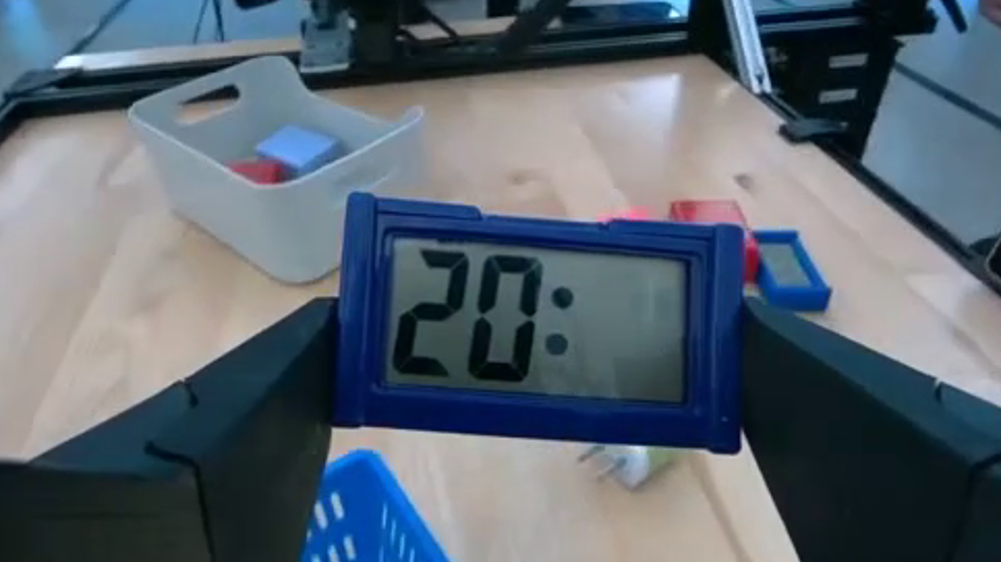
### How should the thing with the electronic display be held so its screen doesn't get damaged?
Gently, by its frame edges.

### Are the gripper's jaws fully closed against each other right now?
No, they are apart, with a blue digital clock between them.

### How long would the blue digital clock located at (537, 324) be if I held it up to a ruler, in inches? Reply in plain English.
Approximately 2.3 inches.

### From this vantage point, how far off is the blue digital clock located at (537, 324), in inches? Reply in plain English.
Close to 3.9 inches.

### In the real world, how wide is the blue digital clock located at (537, 324), in inches? Reply in plain English.
It's about 1.2 inches across.

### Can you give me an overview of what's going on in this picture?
A gripper with two dark fingers is holding a blue-framed digital clock above a light wooden table. Behind it are a pale plastic bin with a red and a blue item inside, plus some red items and a small blue-framed object to the right. Part of a blue basket and a small item with metal prongs can be seen nearer the camera.

